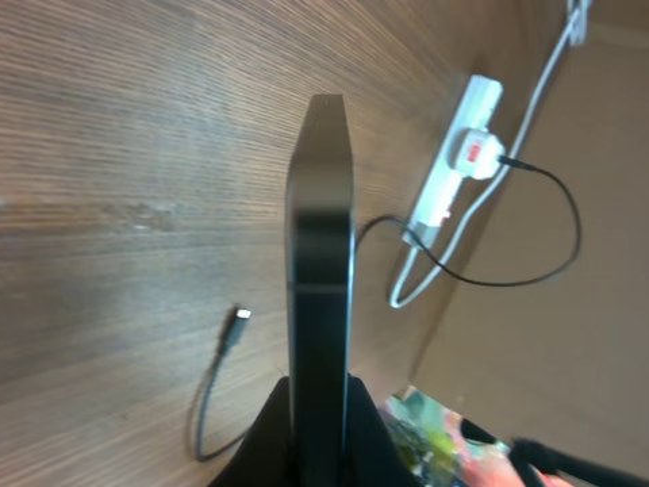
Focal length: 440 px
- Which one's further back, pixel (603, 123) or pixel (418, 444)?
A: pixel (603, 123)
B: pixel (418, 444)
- B
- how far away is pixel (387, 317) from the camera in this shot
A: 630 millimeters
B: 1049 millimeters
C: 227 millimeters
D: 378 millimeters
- A
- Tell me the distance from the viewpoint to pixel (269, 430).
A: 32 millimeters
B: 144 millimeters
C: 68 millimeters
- C
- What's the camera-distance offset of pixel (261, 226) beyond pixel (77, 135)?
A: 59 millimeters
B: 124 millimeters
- B
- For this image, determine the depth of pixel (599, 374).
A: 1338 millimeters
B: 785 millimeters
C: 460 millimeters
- B
